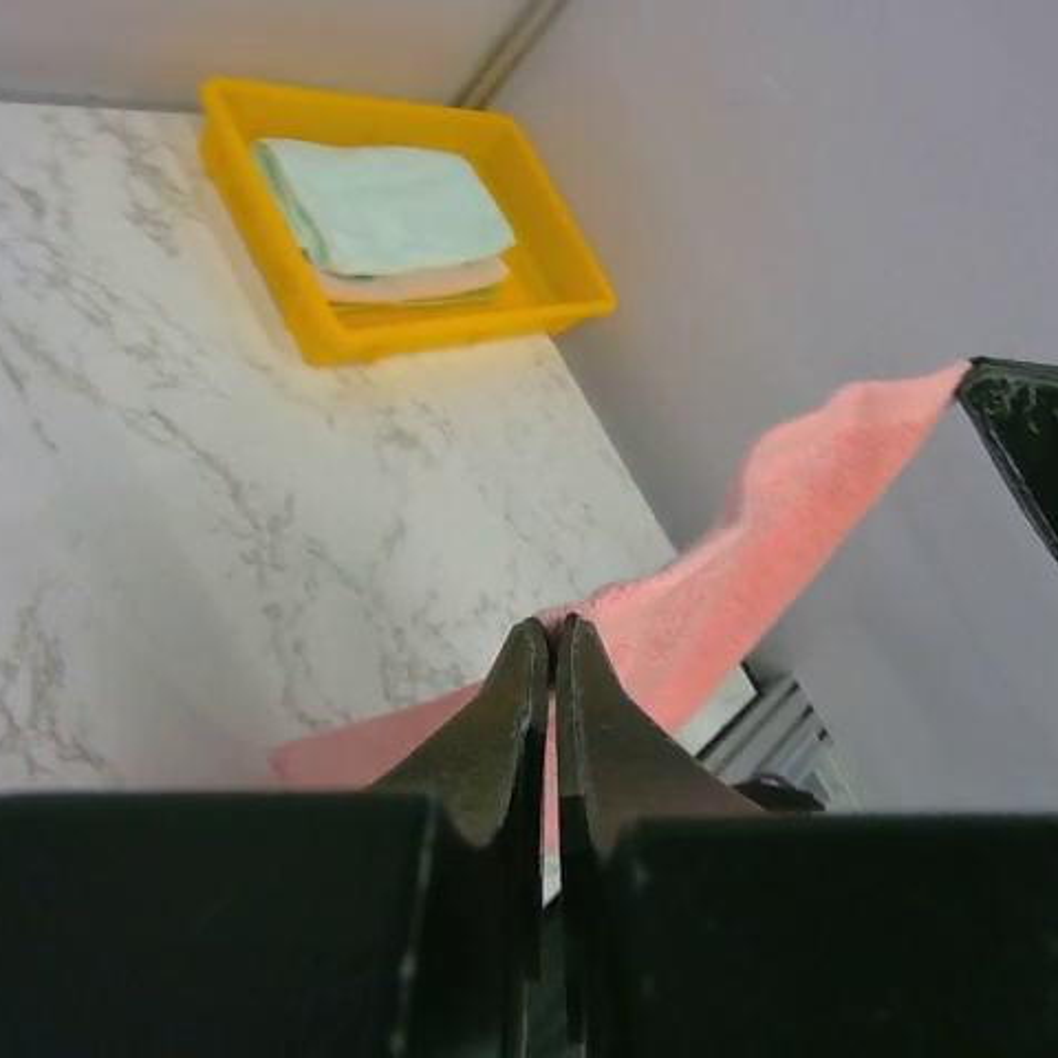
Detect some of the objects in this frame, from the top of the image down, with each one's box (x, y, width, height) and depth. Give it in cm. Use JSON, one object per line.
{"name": "yellow plastic bin", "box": [201, 77, 414, 289], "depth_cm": 94.2}
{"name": "folded light green cloth", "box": [253, 139, 261, 137], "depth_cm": 78.0}
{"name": "folded pink cloth", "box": [315, 258, 194, 46], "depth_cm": 80.7}

